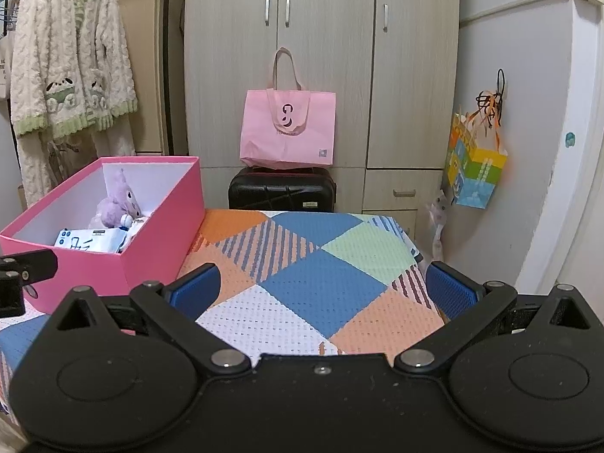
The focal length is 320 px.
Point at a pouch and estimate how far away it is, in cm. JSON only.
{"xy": [89, 239], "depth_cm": 33.4}
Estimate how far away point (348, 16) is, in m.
1.028
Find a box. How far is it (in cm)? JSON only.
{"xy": [113, 239], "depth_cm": 33.7}
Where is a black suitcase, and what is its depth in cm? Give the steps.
Position in the image: (283, 190)
Opposite edges: (229, 187), (336, 190)
Apparent span = √((336 - 229)² + (190 - 187)²) = 107 px
True span ≈ 35.8 cm
Depth = focal length · true span / apparent span = 320 · 35.8 / 107 = 107.1 cm
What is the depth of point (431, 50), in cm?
109.6
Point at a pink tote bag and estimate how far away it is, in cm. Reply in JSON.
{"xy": [289, 130], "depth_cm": 106.0}
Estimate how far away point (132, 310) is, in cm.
7.5
